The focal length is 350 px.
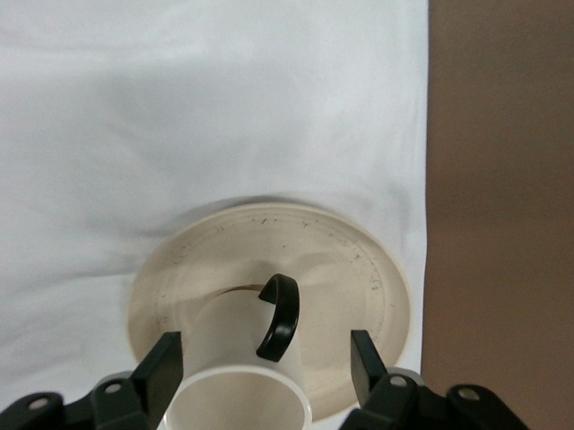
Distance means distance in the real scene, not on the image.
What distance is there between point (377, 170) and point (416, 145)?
33mm

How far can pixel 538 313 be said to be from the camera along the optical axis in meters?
0.325

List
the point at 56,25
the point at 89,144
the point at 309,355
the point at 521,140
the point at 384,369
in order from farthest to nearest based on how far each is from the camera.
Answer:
the point at 309,355 > the point at 521,140 > the point at 89,144 > the point at 56,25 > the point at 384,369

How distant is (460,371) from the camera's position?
349 millimetres

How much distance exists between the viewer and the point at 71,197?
0.251m

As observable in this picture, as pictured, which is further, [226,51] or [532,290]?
[532,290]

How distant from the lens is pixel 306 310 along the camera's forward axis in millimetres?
293

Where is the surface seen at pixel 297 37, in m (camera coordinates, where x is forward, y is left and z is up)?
(0.219, -0.005, 0.114)

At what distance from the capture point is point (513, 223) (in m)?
0.285

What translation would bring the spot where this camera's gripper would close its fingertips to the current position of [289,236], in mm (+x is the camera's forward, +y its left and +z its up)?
(103, -11, 44)

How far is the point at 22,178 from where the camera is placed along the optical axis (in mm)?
243

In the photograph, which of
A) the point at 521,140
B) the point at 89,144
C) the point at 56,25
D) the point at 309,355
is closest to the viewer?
the point at 56,25

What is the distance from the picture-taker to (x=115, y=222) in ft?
0.853

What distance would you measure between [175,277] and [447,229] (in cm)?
22.2

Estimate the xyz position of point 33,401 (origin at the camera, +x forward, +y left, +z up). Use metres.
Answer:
(0.100, 0.074, -0.054)

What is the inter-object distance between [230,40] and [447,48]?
5.63 inches

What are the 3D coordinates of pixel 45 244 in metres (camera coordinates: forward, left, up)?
(0.264, 0.187, -0.021)

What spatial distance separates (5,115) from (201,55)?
13.6cm

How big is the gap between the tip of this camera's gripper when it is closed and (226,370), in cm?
5.8

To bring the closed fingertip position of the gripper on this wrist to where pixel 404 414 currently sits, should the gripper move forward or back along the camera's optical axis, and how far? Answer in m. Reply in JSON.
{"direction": "back", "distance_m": 0.071}

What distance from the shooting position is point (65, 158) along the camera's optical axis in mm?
240

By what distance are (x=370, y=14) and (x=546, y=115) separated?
15.1 centimetres

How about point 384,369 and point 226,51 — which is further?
point 226,51

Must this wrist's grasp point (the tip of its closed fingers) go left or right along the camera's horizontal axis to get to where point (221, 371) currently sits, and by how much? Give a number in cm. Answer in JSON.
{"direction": "left", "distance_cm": 3.0}

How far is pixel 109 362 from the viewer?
311 mm

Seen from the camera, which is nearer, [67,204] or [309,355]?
[67,204]

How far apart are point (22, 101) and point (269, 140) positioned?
0.533ft
